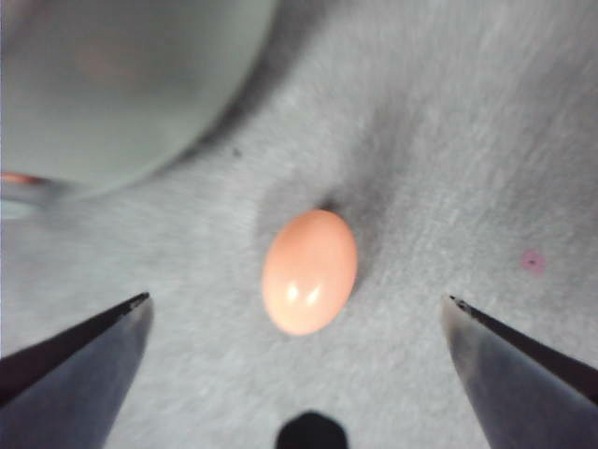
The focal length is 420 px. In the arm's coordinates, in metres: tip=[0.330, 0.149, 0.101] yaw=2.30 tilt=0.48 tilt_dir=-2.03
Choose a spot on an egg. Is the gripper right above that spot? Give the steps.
Egg: pixel (310, 266)
Where the gripper would land: (328, 290)
Error right in the picture ≈ -0.008 m
Error up in the picture ≈ 0.010 m
Picture right, in the arm's axes = (cos(yaw), sin(yaw)) = (cos(2.30), sin(2.30)) = (-0.666, 0.746)
Picture up, in the arm's axes = (-sin(yaw), cos(yaw)) = (-0.746, -0.666)
Move = error right × picture right + error up × picture up = -0.008 × (-0.666, 0.746) + 0.010 × (-0.746, -0.666) = (-0.002, -0.013) m
New position = tip + move = (0.330, 0.149) + (-0.002, -0.013) = (0.328, 0.136) m
Distance to move = √((-0.002)² + (-0.013)²) = 0.013 m
Lined up (within 0.02 m)? 0.013 < 0.02, so yes
